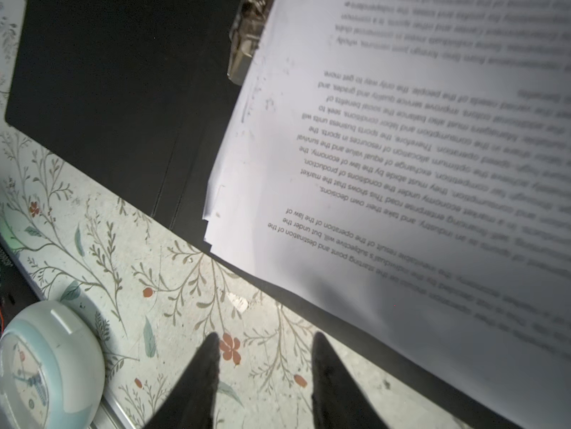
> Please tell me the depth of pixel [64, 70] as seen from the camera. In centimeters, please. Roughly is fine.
20
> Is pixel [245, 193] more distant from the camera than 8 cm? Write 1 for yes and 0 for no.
1
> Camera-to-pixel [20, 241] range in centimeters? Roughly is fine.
23
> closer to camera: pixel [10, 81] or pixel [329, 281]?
pixel [329, 281]
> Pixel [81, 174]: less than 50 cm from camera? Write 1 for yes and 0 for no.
1
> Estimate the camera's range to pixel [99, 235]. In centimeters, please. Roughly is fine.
19
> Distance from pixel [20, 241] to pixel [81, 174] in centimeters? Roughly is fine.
12
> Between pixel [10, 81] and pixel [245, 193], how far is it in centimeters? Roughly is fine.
31
